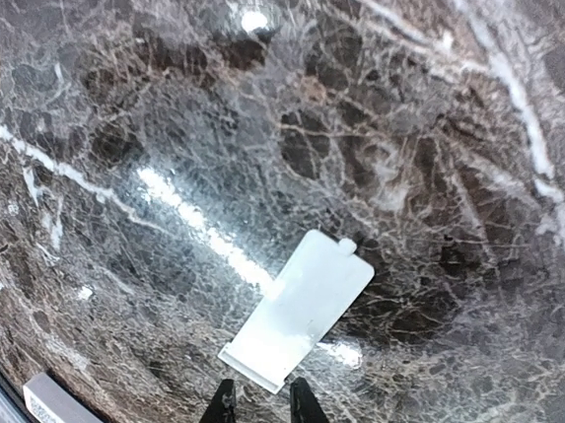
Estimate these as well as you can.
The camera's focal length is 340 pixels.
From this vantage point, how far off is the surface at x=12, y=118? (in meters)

approximately 0.125 meters

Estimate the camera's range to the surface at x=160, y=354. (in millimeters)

approximately 130 millimeters

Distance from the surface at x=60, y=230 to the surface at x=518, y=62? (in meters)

approximately 0.183 meters

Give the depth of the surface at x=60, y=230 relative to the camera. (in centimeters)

approximately 13.0 centimeters

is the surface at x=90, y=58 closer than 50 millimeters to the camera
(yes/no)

no

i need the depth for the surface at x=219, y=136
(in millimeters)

approximately 101 millimeters

